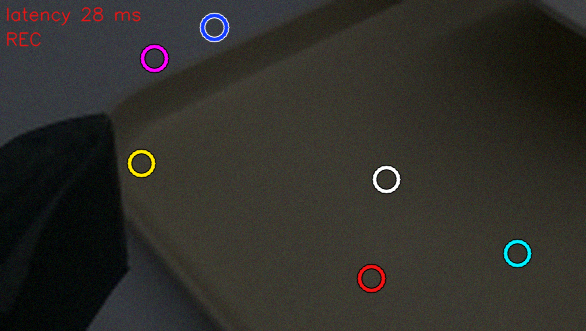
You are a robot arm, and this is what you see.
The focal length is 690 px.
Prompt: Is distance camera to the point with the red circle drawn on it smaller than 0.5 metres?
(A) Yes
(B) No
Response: A

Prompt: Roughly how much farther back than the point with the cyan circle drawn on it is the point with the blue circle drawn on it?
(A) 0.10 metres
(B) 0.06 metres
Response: A

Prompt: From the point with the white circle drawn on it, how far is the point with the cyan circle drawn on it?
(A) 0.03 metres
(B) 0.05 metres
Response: B

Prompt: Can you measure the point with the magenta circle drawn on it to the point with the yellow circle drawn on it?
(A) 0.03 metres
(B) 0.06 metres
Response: B

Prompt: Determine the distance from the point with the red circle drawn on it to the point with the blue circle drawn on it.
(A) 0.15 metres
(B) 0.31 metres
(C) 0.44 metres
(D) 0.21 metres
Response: A

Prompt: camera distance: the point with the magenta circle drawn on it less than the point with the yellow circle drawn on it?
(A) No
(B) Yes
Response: A

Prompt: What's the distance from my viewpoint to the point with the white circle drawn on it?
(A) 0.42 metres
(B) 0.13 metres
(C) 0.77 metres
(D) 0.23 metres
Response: D

